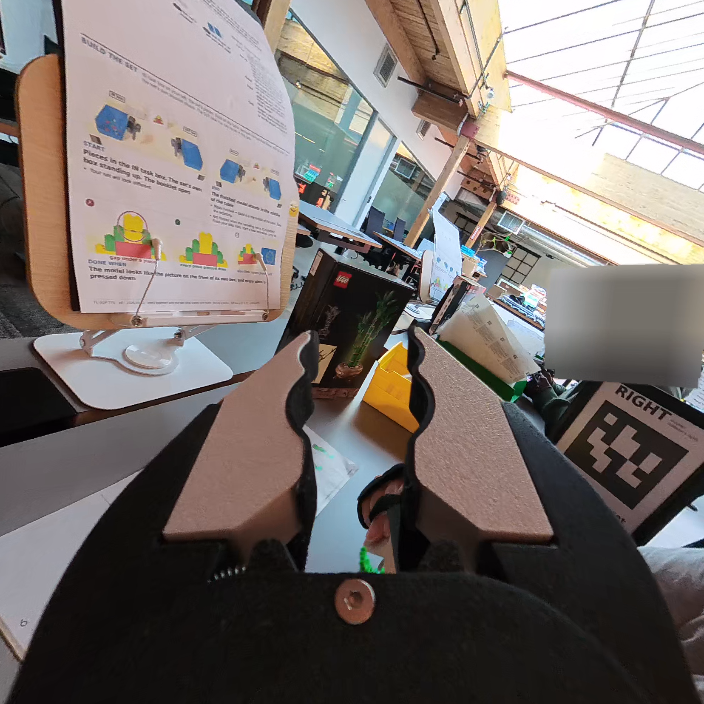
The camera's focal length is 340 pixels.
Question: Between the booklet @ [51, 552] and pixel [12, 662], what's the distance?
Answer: 2.9 inches.

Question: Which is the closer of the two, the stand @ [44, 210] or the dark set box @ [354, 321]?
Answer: The stand.

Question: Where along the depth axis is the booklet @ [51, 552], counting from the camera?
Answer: 11.4 inches.

